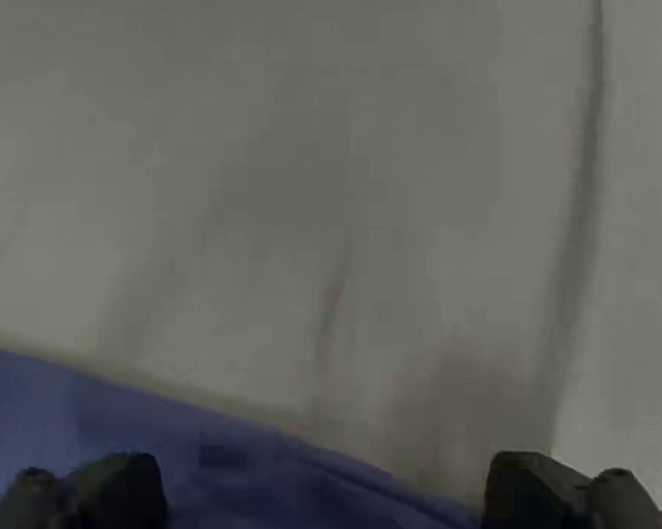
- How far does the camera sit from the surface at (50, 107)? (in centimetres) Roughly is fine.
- 19 cm
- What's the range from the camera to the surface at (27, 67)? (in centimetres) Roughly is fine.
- 21 cm
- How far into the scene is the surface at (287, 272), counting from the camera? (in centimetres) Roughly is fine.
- 13 cm
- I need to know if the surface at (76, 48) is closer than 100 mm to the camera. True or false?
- false
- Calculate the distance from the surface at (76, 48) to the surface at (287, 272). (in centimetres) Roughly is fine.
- 21 cm
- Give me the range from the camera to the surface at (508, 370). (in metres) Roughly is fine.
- 0.11 m
